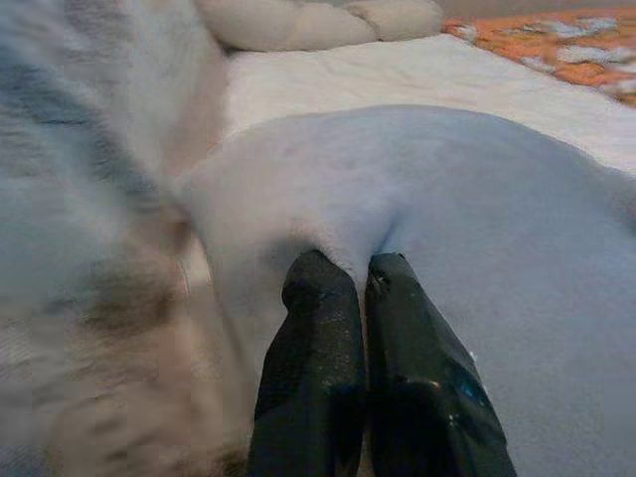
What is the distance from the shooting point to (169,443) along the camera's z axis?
10.18 inches

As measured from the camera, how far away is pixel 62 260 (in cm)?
24.0

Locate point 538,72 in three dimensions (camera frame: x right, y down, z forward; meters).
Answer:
(0.499, -0.393, 0.939)

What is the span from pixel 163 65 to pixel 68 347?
1.590 ft

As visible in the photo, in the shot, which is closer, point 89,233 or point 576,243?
point 576,243

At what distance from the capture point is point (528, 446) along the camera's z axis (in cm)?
8.2

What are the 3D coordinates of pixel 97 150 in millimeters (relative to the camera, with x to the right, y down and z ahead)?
(-168, -69, 309)

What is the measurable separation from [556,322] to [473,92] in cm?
86.5

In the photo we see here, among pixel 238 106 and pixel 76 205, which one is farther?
pixel 238 106

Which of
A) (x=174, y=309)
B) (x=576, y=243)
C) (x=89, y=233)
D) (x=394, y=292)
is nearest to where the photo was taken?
(x=394, y=292)

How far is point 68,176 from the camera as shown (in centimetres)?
26.7

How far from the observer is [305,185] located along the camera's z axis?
4.63 inches

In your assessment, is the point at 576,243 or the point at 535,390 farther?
the point at 576,243

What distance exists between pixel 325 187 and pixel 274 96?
829 mm

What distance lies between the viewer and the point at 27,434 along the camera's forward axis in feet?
0.569

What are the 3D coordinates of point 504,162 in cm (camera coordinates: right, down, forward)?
(6.9, -3.0, 15.3)

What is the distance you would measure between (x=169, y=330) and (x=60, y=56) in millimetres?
234

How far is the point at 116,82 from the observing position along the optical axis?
401 mm

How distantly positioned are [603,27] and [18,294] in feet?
5.140

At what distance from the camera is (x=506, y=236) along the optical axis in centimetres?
12.3

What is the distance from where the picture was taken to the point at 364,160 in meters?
0.129

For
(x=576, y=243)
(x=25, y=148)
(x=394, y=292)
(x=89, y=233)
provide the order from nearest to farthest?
1. (x=394, y=292)
2. (x=576, y=243)
3. (x=25, y=148)
4. (x=89, y=233)

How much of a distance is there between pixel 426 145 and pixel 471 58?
1068 mm
